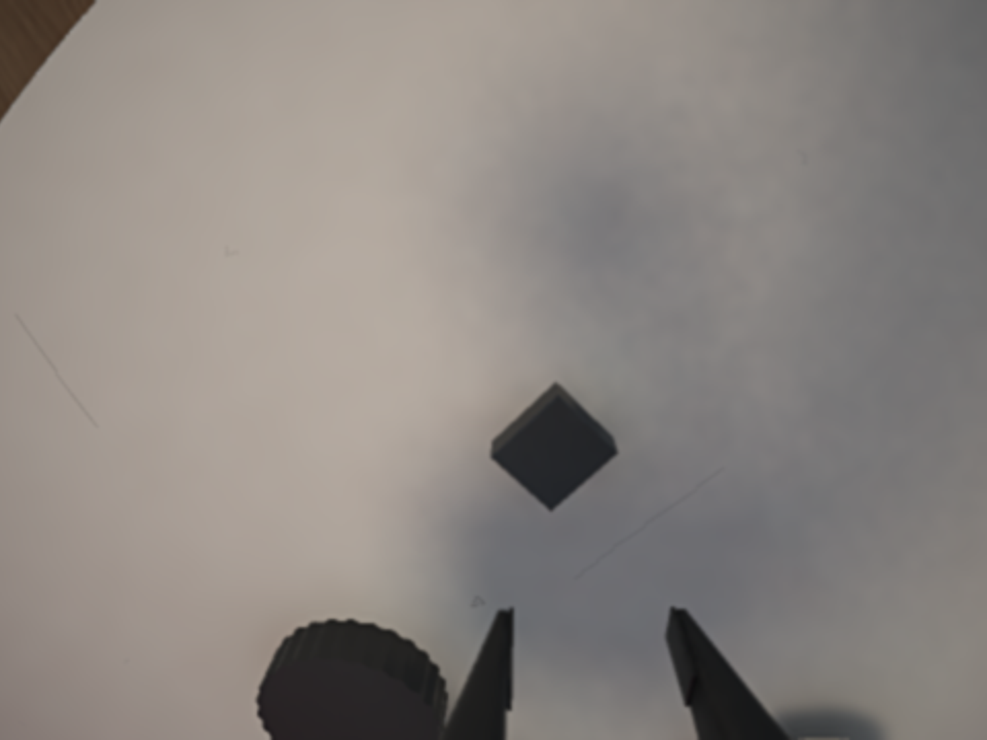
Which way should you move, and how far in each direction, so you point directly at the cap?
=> To aim the arm at the cap, jog it 2.5 in left and 2.1 in down.
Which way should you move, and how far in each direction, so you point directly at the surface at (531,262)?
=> To aim the arm at the surface at (531,262), jog it 0.5 in left and 2.5 in up.
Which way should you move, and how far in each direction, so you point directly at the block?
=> To aim the arm at the block, jog it 0.2 in left and 0.8 in up.
